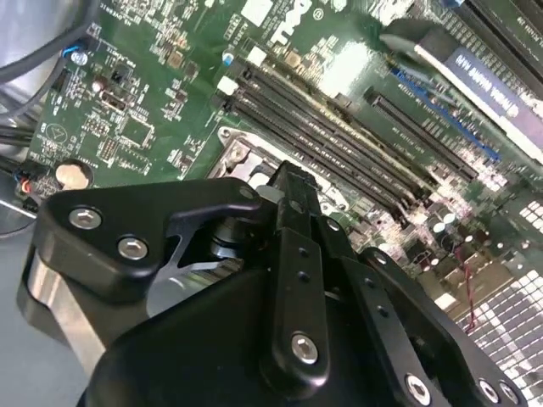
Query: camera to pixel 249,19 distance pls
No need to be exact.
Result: About 175 millimeters
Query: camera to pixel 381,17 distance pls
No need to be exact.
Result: About 176 millimeters
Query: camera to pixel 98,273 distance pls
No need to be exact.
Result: About 67 millimeters
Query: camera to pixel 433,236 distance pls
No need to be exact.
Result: About 253 millimeters
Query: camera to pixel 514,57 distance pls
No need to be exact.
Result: About 183 millimeters
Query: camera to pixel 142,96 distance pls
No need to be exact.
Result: About 195 millimeters
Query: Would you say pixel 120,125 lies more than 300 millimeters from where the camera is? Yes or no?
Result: No
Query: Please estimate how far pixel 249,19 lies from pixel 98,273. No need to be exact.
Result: About 156 millimeters
